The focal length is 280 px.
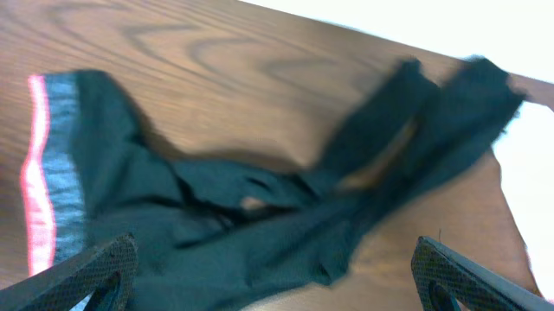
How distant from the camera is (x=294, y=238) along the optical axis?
32.9 centimetres

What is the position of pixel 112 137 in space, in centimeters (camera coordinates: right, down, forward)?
(-18.6, -1.9, 32.0)

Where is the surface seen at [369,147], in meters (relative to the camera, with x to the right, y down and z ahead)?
(0.125, -0.009, 0.372)

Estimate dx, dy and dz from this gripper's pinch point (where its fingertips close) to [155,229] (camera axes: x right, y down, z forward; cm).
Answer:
(-12.8, 4.6, 20.6)

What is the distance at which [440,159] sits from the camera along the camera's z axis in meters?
0.364

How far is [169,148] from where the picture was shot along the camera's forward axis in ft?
1.173

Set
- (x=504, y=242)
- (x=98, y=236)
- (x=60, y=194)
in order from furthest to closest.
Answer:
(x=504, y=242), (x=60, y=194), (x=98, y=236)

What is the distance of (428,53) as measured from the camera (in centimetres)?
42.4

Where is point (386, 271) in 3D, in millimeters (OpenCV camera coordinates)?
(137, 144, 342)

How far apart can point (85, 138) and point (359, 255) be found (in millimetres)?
353

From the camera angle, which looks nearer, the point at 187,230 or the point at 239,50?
the point at 187,230

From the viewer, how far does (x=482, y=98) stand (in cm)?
39.4

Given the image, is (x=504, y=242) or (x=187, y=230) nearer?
(x=187, y=230)

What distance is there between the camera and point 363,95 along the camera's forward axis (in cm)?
39.9

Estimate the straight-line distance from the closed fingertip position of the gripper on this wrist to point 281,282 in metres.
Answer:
0.247

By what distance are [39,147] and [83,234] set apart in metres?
0.118

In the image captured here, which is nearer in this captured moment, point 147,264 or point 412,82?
point 147,264

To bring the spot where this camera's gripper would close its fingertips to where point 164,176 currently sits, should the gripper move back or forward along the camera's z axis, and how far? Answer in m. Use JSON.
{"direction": "forward", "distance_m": 0.214}

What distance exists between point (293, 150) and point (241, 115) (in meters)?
0.084

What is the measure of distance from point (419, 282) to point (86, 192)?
314mm

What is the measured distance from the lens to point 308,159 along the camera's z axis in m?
0.369

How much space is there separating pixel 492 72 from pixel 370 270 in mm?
332

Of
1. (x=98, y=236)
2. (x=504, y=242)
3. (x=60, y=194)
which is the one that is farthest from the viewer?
(x=504, y=242)

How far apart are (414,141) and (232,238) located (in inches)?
10.35

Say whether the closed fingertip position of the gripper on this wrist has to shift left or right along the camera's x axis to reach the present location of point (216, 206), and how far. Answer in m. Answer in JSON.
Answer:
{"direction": "left", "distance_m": 0.067}

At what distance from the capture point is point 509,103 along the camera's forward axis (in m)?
0.398

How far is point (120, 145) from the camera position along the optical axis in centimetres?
31.1
